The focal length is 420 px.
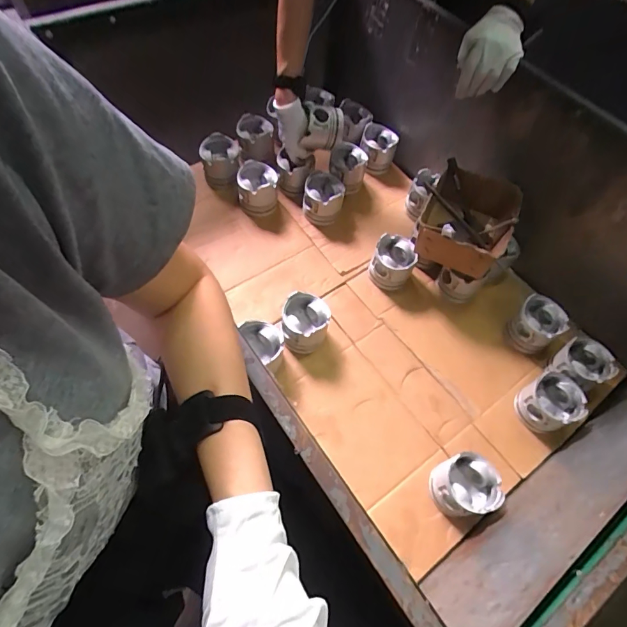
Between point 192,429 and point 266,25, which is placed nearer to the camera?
point 192,429

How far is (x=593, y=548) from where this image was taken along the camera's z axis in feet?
1.253

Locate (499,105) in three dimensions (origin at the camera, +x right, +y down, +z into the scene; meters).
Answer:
(0.363, -0.407, 0.816)

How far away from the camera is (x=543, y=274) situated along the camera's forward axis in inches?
36.72

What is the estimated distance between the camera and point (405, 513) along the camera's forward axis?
2.384 feet

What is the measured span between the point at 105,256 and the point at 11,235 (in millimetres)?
68

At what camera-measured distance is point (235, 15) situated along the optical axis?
34.10 inches

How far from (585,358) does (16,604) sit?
914 mm

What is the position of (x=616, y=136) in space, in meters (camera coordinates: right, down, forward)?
(0.489, -0.286, 0.674)

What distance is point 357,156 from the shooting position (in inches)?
39.90

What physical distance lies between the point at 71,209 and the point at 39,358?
7.7 centimetres

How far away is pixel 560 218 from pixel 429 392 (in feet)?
1.504

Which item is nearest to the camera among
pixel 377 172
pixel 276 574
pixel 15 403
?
pixel 15 403

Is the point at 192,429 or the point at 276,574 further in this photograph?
the point at 192,429

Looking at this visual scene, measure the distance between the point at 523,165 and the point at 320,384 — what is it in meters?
0.641

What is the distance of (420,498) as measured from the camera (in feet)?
2.401

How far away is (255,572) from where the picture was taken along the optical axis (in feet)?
0.817

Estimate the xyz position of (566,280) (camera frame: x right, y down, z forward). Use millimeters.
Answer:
(532, -69, 881)

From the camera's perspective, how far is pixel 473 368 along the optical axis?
0.851 metres

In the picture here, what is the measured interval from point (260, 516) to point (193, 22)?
102.0 cm

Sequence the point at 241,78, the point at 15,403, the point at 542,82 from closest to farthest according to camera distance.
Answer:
the point at 15,403 < the point at 542,82 < the point at 241,78

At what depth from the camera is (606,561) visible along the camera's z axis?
14.42 inches

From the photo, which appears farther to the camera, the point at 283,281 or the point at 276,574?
the point at 283,281
